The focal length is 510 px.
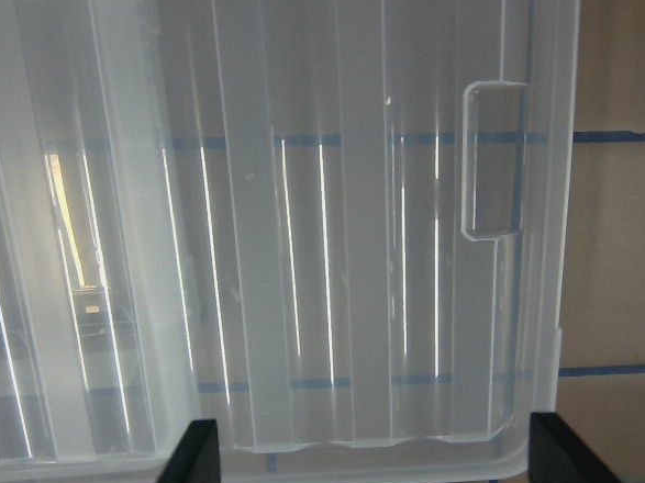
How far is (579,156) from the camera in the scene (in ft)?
1.525

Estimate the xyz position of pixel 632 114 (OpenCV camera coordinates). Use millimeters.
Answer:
(281, -115, 458)

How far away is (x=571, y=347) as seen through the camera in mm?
513

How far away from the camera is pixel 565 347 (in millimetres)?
513

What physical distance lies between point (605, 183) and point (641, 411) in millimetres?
255

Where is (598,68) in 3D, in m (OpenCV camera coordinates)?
(0.244, -0.153, 0.446)

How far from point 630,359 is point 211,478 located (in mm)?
520

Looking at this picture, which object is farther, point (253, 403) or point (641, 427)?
point (641, 427)

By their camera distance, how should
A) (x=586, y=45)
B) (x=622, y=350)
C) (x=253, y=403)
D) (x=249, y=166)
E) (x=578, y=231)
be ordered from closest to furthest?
(x=249, y=166) → (x=253, y=403) → (x=586, y=45) → (x=578, y=231) → (x=622, y=350)

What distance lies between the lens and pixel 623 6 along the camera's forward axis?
43.5 centimetres

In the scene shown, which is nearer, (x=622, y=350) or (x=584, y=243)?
(x=584, y=243)

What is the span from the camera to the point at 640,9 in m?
0.436

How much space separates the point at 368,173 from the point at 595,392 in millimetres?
357

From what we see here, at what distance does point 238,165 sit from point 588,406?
443 millimetres

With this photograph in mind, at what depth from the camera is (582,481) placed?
0.369 ft

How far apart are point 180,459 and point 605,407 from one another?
0.544 m

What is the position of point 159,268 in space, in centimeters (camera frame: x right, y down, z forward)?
(-11.4, 1.9, 36.1)

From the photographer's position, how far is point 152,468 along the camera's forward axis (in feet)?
1.172

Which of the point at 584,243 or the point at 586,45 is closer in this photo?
the point at 586,45

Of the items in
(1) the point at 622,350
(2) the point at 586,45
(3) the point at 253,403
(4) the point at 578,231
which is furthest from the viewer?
(1) the point at 622,350

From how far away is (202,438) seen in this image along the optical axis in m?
0.133

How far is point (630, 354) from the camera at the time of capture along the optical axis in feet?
1.700

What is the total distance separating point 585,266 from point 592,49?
199mm
